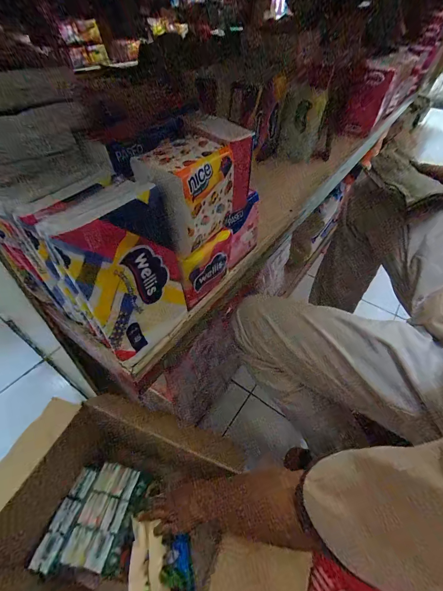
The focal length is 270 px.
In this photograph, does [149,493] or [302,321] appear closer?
[302,321]

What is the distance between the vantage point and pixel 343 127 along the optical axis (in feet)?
2.655

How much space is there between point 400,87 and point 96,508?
66.37 inches

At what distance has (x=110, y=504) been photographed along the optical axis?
0.559m

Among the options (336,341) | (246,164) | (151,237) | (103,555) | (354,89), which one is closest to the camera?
(151,237)

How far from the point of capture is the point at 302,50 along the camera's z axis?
0.560 m

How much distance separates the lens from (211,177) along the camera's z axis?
28.0cm

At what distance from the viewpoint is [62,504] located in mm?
552

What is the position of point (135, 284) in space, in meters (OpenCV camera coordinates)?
(-0.090, -0.011, 0.278)

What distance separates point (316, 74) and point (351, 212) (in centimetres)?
33.7

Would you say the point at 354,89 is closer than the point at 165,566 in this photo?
No

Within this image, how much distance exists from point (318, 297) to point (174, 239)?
1.927 ft

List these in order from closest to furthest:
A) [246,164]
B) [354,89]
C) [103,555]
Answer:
[246,164] < [103,555] < [354,89]

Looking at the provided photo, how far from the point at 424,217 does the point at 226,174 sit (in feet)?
1.418

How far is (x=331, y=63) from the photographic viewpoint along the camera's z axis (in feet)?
2.120

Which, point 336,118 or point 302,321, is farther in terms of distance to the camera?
point 336,118

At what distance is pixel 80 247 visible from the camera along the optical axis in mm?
216

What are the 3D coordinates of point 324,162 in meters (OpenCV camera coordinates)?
(0.327, -0.423, 0.851)

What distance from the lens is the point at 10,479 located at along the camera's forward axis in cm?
49.0

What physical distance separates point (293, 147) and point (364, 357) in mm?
633

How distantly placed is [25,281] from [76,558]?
54.2cm

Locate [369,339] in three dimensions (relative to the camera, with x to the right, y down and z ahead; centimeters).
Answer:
(21.8, 6.5, 39.4)

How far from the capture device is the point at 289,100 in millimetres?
635
